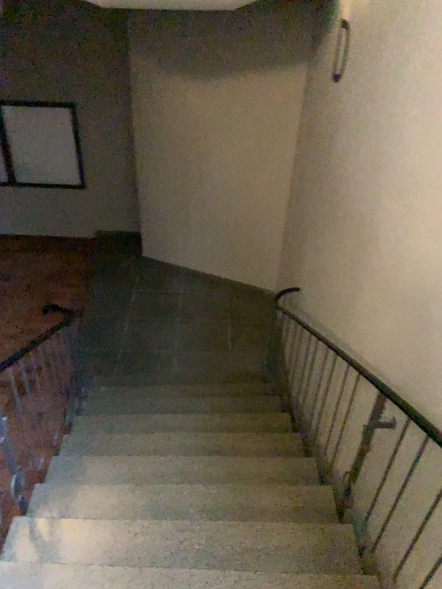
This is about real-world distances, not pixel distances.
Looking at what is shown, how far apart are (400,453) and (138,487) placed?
141 centimetres

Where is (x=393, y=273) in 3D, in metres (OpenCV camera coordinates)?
(0.82, -0.07, 2.32)

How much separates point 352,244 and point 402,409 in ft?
3.81

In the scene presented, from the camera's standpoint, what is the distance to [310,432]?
11.5 ft

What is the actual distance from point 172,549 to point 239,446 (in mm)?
1064

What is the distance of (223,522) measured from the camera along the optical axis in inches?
95.0

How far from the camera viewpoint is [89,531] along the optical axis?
229cm

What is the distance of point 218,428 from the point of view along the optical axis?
3.50 m

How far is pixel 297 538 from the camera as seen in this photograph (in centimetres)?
232

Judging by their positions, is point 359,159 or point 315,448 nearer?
point 359,159

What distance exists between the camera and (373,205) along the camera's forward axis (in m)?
2.58

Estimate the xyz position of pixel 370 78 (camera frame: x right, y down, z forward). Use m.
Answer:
(0.83, -1.16, 2.70)

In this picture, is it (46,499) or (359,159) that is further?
(359,159)

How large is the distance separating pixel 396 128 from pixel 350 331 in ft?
3.76

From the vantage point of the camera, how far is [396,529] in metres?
2.08

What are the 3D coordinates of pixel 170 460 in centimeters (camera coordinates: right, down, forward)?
(-30, 106, 301)

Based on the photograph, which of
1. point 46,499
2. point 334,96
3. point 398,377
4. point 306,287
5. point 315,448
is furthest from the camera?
point 306,287

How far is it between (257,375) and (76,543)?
2.98 meters

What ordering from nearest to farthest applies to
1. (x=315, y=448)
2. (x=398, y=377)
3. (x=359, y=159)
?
1. (x=398, y=377)
2. (x=359, y=159)
3. (x=315, y=448)

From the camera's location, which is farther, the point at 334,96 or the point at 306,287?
the point at 306,287

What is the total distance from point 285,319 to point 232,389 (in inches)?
31.4

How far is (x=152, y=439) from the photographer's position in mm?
3293

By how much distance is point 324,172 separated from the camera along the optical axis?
359 centimetres
